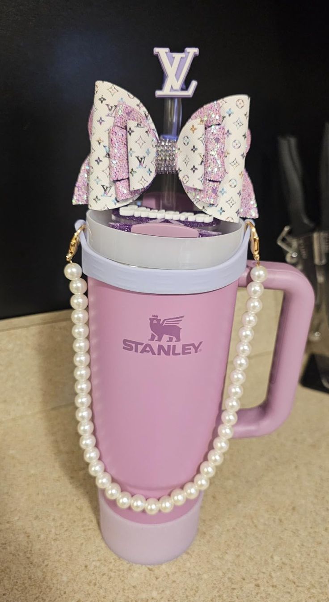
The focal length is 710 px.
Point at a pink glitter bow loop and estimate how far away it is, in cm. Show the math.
Location: (150, 155)
Endpoints: (90, 146), (242, 163)
Apparent size = √((242 − 90)² + (163 − 146)²) = 153 px
Actual size ≈ 9.8 cm
Distance from the camera = focal length × actual size / apparent size = 710 × 9.8 / 153 = 45.5 cm
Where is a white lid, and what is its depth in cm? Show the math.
Location: (161, 245)
Endpoints: (88, 239), (234, 250)
Apparent size = √((234 − 88)² + (250 − 239)²) = 146 px
Actual size ≈ 9.2 cm
Distance from the camera = focal length × actual size / apparent size = 710 × 9.2 / 146 = 44.7 cm
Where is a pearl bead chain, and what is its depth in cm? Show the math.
Location: (87, 412)
Endpoints: (130, 506), (255, 266)
Apparent size = √((255 − 130)² + (506 − 266)²) = 271 px
Actual size ≈ 19.3 cm
Distance from the camera = focal length × actual size / apparent size = 710 × 19.3 / 271 = 50.6 cm
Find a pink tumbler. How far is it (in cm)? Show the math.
Location: (172, 368)
Endpoints: (145, 563), (191, 238)
Apparent size = √((191 − 145)² + (563 − 238)²) = 328 px
Actual size ≈ 22.1 cm
Distance from the camera = focal length × actual size / apparent size = 710 × 22.1 / 328 = 47.8 cm
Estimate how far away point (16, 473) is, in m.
0.587
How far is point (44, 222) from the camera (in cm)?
60.9
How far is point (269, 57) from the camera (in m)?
0.659
